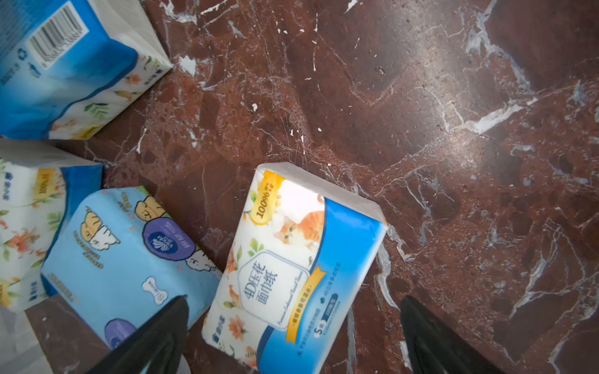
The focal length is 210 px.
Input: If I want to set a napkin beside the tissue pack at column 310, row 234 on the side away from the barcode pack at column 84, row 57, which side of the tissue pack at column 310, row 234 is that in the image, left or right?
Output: right
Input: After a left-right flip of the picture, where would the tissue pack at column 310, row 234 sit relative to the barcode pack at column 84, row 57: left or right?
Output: left
